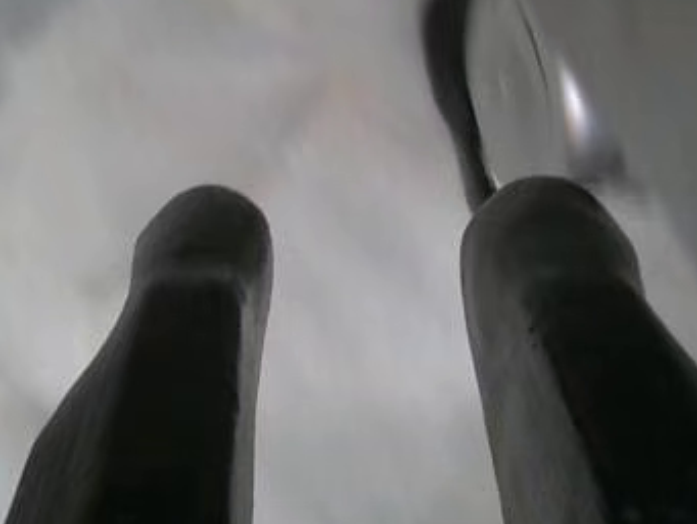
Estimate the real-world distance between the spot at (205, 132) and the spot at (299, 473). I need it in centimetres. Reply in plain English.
As the crow flies, the spot at (205, 132) to the spot at (299, 473) is 26.3 centimetres.
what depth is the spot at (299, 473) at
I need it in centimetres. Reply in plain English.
The depth of the spot at (299, 473) is 63.6 centimetres.
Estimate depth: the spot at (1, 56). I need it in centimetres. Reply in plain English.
The z-distance from the camera to the spot at (1, 56) is 55.1 centimetres.
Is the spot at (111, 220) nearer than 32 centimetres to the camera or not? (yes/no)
no
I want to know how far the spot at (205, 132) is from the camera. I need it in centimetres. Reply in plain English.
The range from the camera to the spot at (205, 132) is 56.7 centimetres.
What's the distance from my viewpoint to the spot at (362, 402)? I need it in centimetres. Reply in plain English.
The depth of the spot at (362, 402) is 62.2 centimetres.
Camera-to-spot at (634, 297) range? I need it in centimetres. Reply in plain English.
Measured from the camera, the spot at (634, 297) is 7.6 centimetres away.
